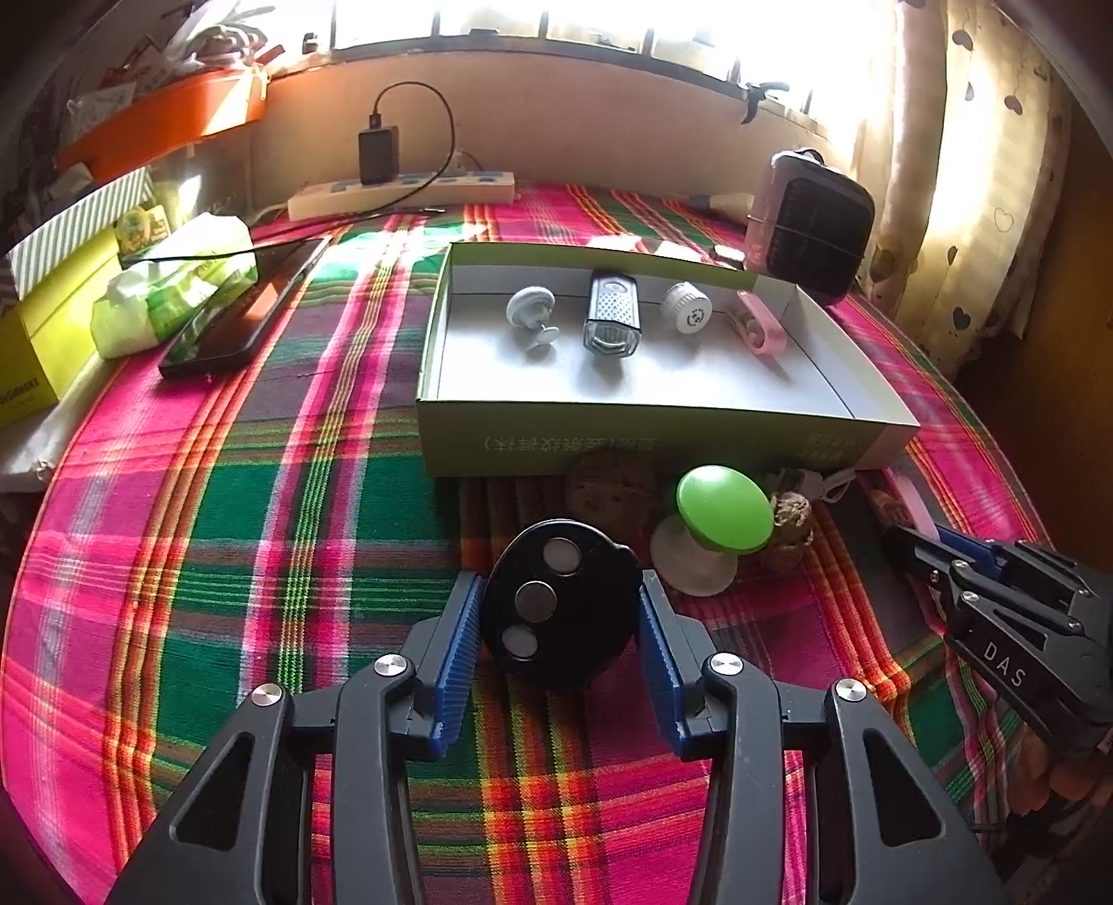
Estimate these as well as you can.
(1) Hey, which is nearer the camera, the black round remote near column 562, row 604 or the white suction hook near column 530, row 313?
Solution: The black round remote
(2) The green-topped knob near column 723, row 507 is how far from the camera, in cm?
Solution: 12.2 cm
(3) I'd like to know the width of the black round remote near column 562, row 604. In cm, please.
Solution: 4.1 cm
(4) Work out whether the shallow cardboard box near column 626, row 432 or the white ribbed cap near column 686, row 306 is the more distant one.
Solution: The white ribbed cap
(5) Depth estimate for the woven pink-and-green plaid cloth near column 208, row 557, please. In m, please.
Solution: 0.117 m
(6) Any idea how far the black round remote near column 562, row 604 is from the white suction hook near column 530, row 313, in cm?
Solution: 15.0 cm
